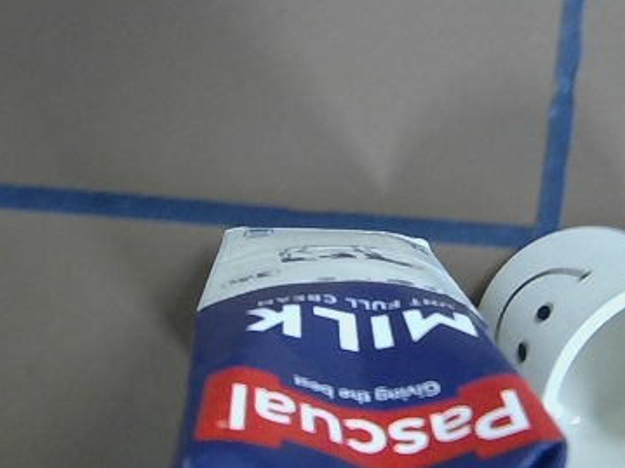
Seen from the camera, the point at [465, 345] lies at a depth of 0.18m.
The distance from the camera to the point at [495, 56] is 0.31m.
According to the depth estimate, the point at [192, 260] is 0.31m from the camera.
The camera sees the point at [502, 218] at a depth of 0.32m.
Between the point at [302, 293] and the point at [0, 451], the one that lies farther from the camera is the point at [0, 451].
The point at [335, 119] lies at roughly 0.31m from the camera.
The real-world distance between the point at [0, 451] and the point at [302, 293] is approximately 0.18m.
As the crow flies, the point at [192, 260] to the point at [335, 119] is 0.08m.
